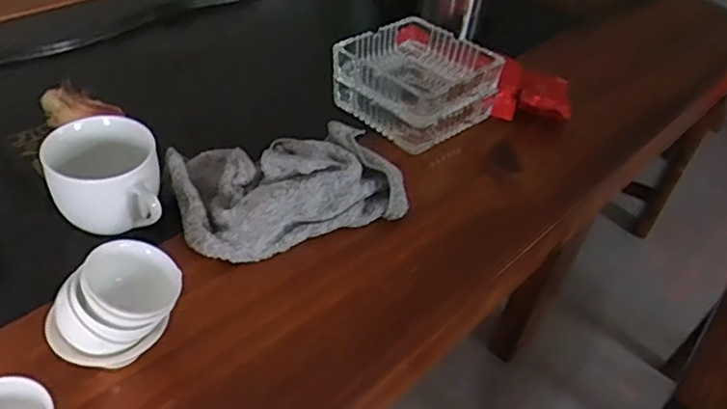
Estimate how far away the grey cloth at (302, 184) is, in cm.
49.6
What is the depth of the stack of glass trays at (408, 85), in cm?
60.2
